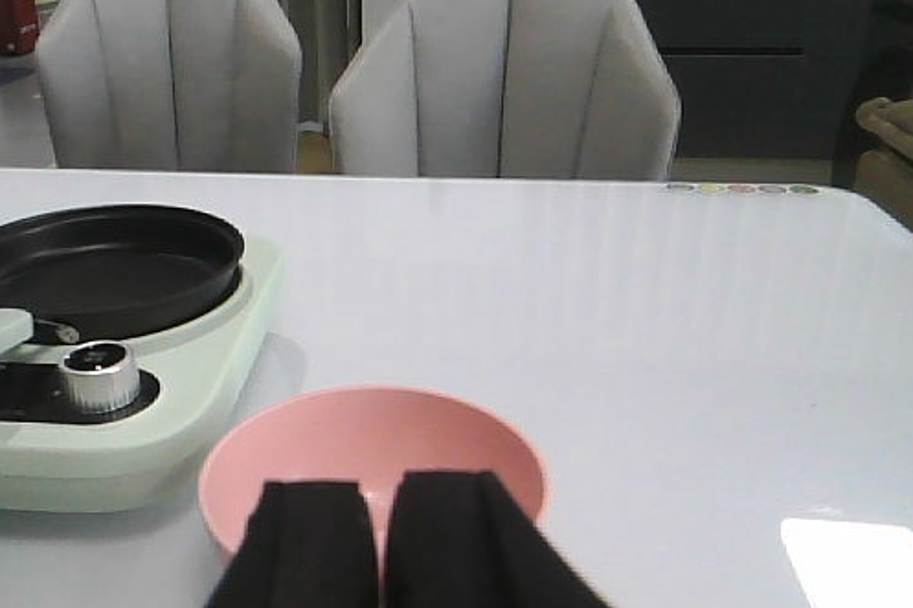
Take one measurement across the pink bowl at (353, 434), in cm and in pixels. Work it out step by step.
Physical size ≈ 13.3 cm
Edge pixels: (201, 474), (541, 458)
Apparent size = sqrt((541 - 201)^2 + (474 - 458)^2) = 340 px
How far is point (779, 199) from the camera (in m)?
0.819
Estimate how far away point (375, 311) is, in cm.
61.7
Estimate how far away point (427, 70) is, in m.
1.311
